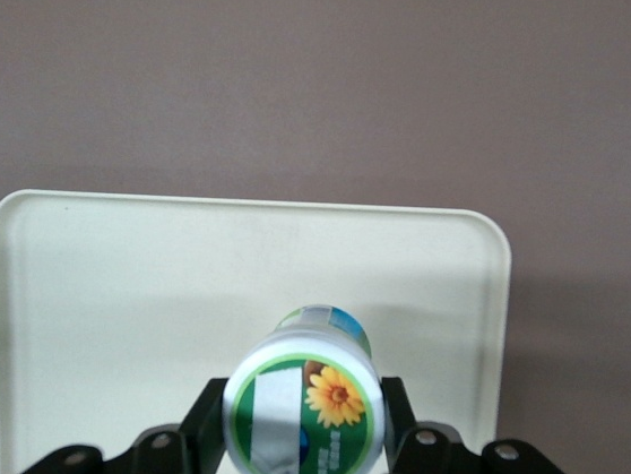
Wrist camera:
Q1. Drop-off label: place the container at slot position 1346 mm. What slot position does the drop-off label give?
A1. 1346 mm

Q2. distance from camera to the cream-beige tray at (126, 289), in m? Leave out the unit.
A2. 0.344

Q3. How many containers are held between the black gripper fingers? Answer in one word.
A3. One

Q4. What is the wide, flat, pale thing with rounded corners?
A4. It is a tray.

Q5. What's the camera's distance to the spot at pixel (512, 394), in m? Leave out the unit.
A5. 0.309

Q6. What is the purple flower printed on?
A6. The flower is yellow-orange, on a green label.

